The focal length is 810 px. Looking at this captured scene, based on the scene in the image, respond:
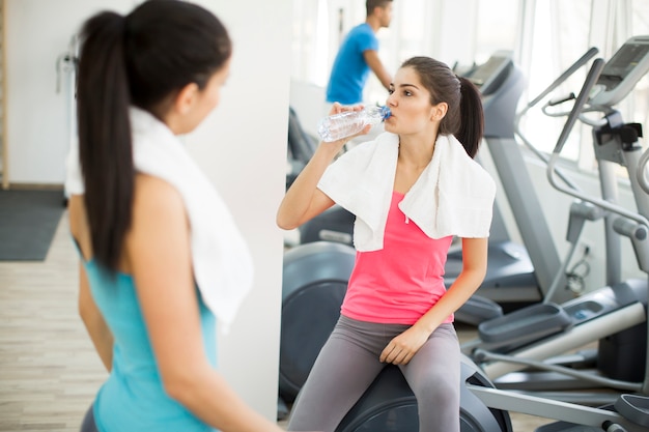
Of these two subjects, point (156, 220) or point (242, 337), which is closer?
point (156, 220)

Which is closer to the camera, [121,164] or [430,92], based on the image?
[121,164]

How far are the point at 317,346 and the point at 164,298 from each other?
6.20 feet

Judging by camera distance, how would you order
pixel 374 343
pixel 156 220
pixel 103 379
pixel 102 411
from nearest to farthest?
1. pixel 156 220
2. pixel 102 411
3. pixel 374 343
4. pixel 103 379

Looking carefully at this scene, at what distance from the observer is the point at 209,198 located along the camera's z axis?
100 cm

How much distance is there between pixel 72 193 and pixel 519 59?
16.0 feet

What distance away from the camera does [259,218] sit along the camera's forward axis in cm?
209

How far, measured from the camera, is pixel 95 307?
125 centimetres

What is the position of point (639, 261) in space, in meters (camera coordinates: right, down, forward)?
(1.10, 0.16, 2.82)

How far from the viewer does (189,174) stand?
0.98 m

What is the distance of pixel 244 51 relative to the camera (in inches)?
78.0

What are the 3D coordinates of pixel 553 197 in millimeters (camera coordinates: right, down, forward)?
(1290, -105, 4547)

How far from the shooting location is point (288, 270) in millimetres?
2830

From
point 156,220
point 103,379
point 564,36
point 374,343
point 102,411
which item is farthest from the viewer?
point 564,36

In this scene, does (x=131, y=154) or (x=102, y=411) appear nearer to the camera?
(x=131, y=154)

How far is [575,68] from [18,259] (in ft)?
11.1

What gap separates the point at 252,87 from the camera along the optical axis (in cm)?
201

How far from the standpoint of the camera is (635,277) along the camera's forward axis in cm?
377

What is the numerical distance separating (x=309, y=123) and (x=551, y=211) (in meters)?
4.88

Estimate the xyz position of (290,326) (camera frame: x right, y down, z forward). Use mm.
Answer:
(-115, 380, 2756)

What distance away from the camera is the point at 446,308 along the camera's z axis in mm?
1867

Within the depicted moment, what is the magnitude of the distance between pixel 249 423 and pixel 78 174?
373 mm

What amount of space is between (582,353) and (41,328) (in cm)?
237
